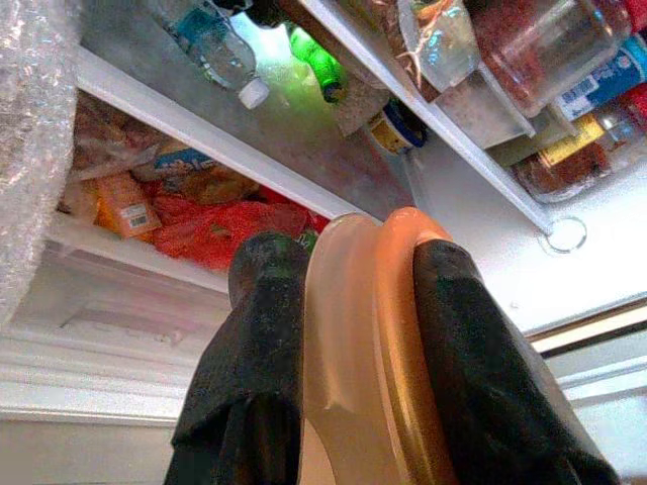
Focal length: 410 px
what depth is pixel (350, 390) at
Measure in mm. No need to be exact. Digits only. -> 67
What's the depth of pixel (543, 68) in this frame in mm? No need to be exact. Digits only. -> 333
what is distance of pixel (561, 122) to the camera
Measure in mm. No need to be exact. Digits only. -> 410
